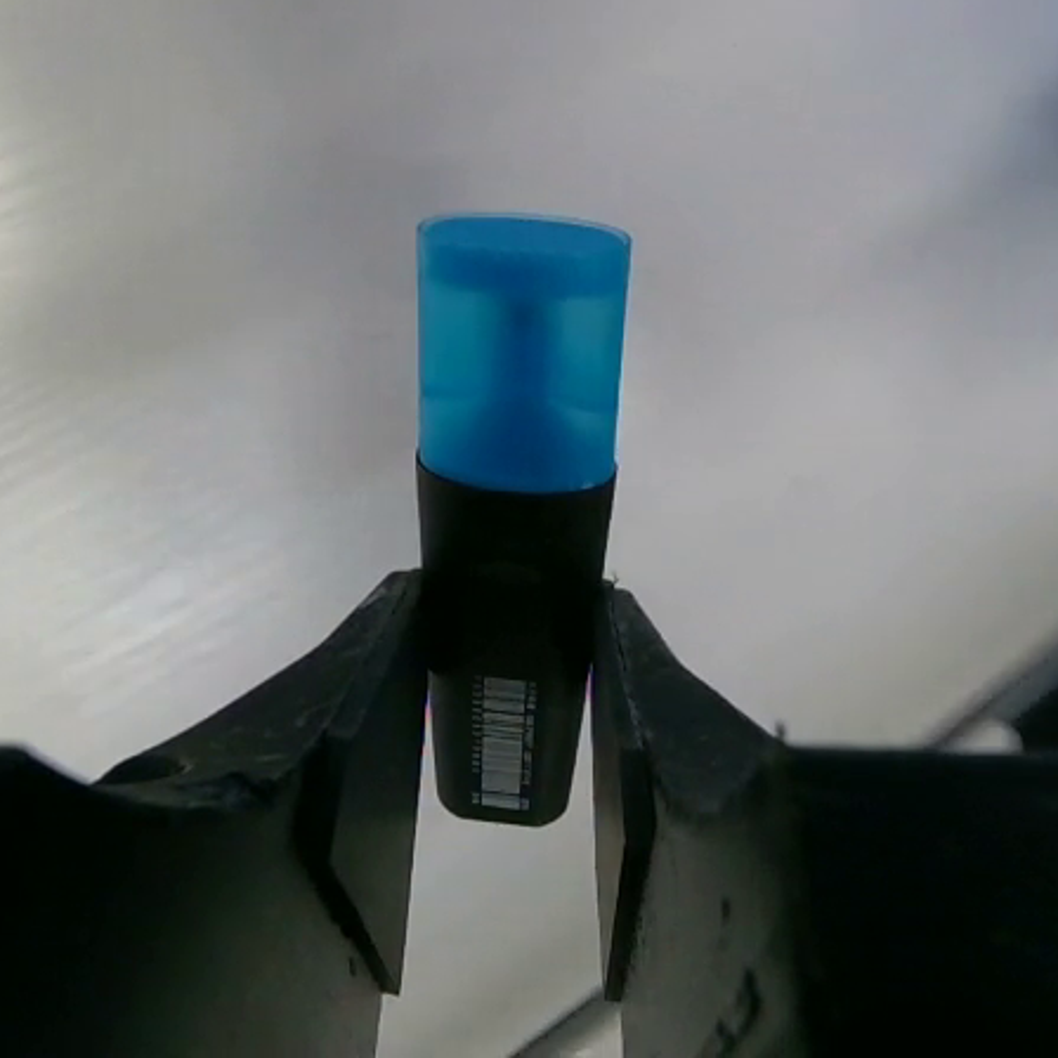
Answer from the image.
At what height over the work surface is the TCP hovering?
0.088 meters

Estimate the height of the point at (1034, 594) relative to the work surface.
0.000 meters

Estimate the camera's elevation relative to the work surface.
0.211 meters

